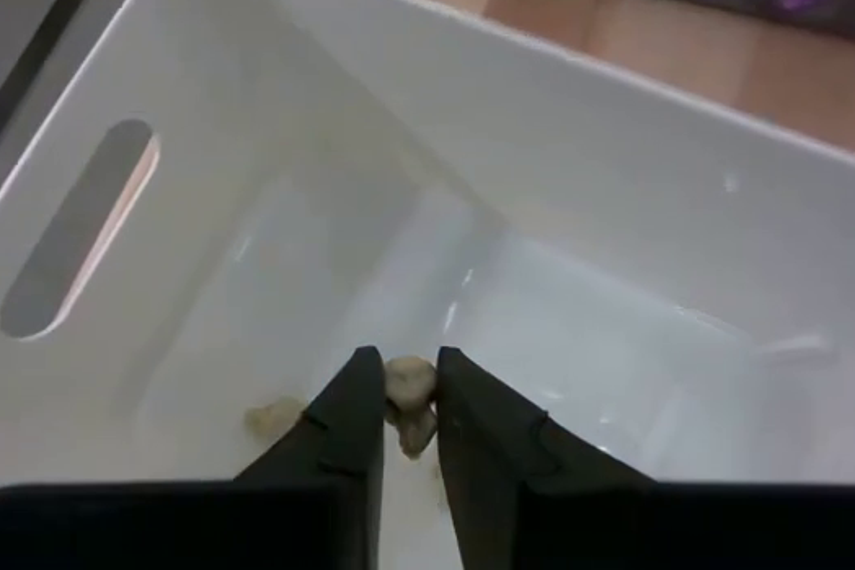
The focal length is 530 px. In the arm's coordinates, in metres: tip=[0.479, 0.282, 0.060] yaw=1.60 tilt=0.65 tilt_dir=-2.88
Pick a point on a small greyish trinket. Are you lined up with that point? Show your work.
Small greyish trinket: at (405, 387)
Spot straight below the gripper: (425, 390)
Error right in the picture ≈ 0.000 m
Error up in the picture ≈ -0.004 m
Picture right, in the arm's axes = (cos(yaw), sin(yaw)) = (cos(1.60), sin(1.60)) = (-0.029, 1.000)
Picture up, in the arm's axes = (-sin(yaw), cos(yaw)) = (-1.000, -0.029)
Move = error right · picture right + error up · picture up = 0.000 · (-0.029, 1.000) + (-0.004) · (-1.000, -0.029) = (0.004, 0.000) m
Goal = tip + move = (0.479, 0.282) + (0.004, 0.000) = (0.483, 0.282) m
Distance to move = √(0.004² + 0.000²) = 0.004 m
Lined up (within 0.02 m)? 0.004 < 0.02, so yes
